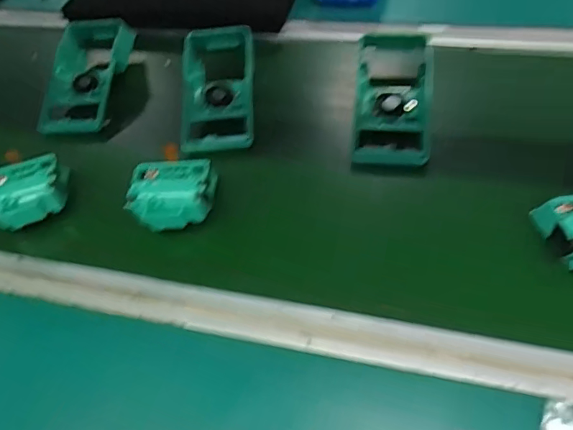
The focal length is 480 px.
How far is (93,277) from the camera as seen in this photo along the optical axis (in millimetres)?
447

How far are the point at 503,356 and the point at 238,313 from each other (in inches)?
8.29

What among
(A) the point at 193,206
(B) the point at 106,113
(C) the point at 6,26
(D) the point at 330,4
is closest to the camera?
(A) the point at 193,206

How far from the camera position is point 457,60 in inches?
28.04

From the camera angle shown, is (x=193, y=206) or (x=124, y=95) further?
(x=124, y=95)

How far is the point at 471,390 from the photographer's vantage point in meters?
0.351

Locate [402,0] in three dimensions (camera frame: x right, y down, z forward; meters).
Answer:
(0.180, -0.334, 0.749)

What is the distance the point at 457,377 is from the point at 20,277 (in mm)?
396

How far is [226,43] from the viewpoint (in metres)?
0.621

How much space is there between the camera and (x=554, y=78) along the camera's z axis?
0.694m

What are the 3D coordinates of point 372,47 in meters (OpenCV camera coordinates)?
(0.104, -0.203, 0.583)

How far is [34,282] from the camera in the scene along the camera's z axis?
45.2 cm

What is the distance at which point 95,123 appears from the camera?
57.2cm

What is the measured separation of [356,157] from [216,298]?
21.2 cm

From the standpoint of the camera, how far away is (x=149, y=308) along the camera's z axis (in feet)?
1.380

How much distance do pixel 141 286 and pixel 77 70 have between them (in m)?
0.365

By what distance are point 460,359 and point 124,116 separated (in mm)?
476

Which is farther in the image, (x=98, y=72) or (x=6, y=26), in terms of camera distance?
(x=6, y=26)

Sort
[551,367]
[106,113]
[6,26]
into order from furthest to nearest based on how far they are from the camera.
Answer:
[6,26], [106,113], [551,367]

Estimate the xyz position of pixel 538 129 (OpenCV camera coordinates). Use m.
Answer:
(0.382, -0.129, 0.733)

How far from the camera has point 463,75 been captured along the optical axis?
28.45 inches

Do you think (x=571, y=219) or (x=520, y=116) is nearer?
(x=571, y=219)

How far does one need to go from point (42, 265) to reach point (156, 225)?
0.119 meters
